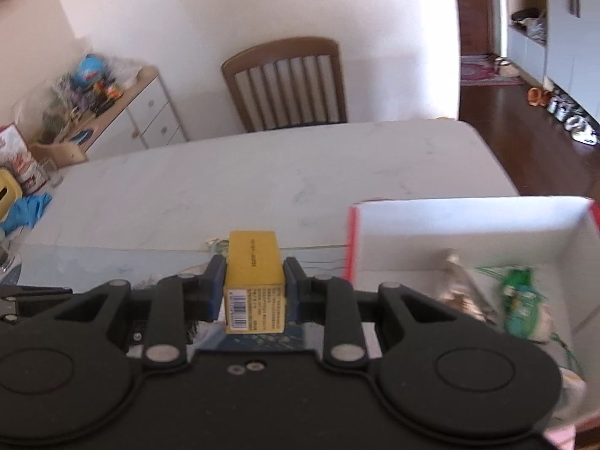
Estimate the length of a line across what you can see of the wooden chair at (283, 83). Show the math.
Real span ≈ 43.7 cm
Edges: (227, 89), (343, 78)
Apparent span = √((343 - 227)² + (89 - 78)²) = 117 px
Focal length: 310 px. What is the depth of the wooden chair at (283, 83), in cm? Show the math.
Distance = focal length × real span / apparent span = 310 × 43.7 / 117 = 115.8 cm
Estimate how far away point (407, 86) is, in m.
1.14
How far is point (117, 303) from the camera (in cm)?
7.7
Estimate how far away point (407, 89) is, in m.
1.15
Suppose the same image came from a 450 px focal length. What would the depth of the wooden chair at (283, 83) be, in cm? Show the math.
Distance = focal length × real span / apparent span = 450 × 43.7 / 117 = 168.1 cm
